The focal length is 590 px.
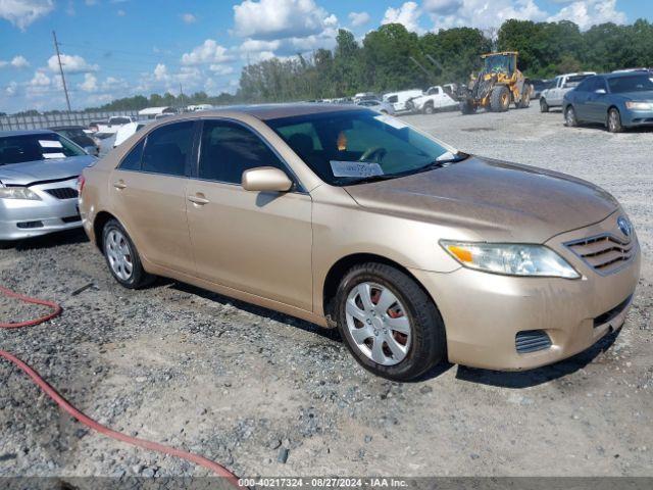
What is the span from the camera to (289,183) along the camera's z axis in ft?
12.4

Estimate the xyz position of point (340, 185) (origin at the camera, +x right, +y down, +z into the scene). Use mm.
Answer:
(87, -376, 3740)

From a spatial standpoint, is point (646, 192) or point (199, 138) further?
point (646, 192)

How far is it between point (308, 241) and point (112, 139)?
16796 mm

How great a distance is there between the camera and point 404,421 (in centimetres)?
319

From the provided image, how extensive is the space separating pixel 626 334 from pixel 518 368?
1.34 metres

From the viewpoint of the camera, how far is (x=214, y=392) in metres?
3.61

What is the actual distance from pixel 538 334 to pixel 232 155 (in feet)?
8.12

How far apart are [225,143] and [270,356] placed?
1.62 metres

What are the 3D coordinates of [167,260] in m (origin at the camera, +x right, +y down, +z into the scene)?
(-1.33, 0.13, 4.95)

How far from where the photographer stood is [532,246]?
305cm

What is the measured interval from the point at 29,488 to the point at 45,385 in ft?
3.18

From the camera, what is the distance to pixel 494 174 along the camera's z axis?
13.2 feet

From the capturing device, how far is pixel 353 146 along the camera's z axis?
424 centimetres

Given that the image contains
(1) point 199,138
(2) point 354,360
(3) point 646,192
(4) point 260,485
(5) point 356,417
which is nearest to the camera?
(4) point 260,485

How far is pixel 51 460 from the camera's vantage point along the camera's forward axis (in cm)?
302

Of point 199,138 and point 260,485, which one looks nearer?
point 260,485

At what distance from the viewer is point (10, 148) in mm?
8508

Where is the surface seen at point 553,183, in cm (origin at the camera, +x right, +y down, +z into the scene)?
(146, -40, 383)

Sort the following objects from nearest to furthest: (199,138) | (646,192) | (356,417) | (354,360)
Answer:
(356,417) < (354,360) < (199,138) < (646,192)

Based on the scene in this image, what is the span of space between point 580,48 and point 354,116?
6988cm

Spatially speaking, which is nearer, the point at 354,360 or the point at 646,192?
the point at 354,360

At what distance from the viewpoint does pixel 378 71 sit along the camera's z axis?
245 ft
